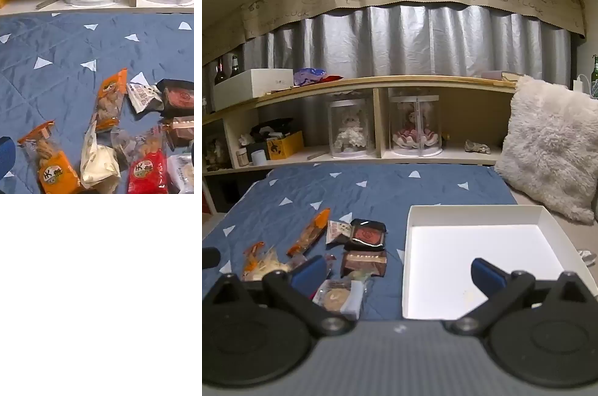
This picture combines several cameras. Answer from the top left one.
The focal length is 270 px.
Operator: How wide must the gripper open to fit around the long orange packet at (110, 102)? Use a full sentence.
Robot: The span of the long orange packet at (110, 102) from edge to edge is 1.7 inches.
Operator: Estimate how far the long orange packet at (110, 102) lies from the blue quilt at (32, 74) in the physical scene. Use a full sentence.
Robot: The actual distance between the blue quilt at (32, 74) and the long orange packet at (110, 102) is close to 7.0 inches.
